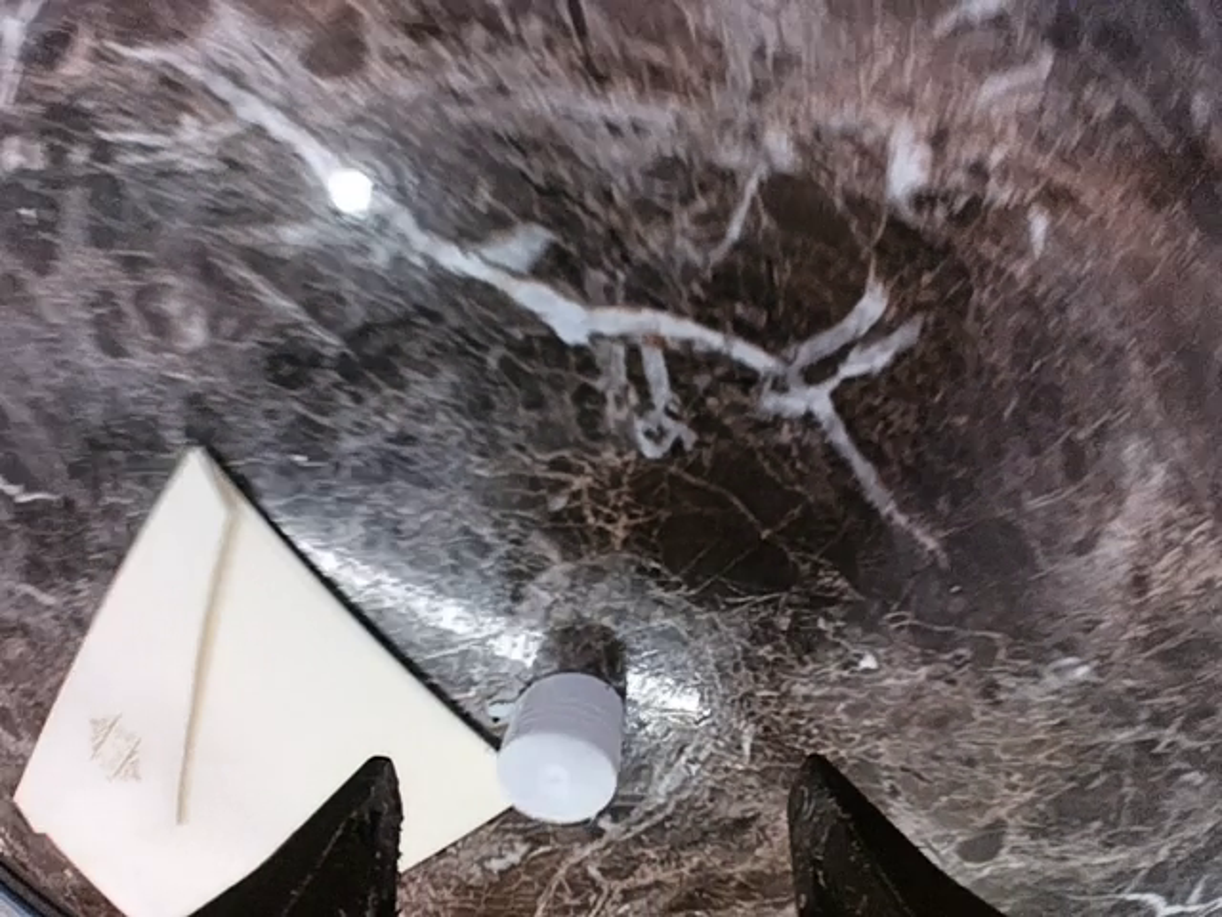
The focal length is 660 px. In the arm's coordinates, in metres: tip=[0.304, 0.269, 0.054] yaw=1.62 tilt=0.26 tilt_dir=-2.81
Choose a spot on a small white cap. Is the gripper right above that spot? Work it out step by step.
Small white cap: at (558, 765)
Going straight down, the gripper lands at: (605, 710)
Offset right in the picture ≈ -0.007 m
Offset up in the picture ≈ -0.008 m
Picture right, in the arm's axes = (cos(yaw), sin(yaw)) = (cos(1.62), sin(1.62)) = (-0.049, 0.999)
Picture up, in the arm's axes = (-sin(yaw), cos(yaw)) = (-0.999, -0.049)
Move = offset right * picture right + offset up * picture up = -0.007 * (-0.049, 0.999) + (-0.008) * (-0.999, -0.049) = (0.008, -0.007) m
Goal = tip + move = (0.304, 0.269) + (0.008, -0.007) = (0.312, 0.262) m
Length of the move = sqrt(0.008^2 + (-0.007)^2) = 0.011 m
Lined up (within 0.02 m)? 0.011 < 0.02, so yes
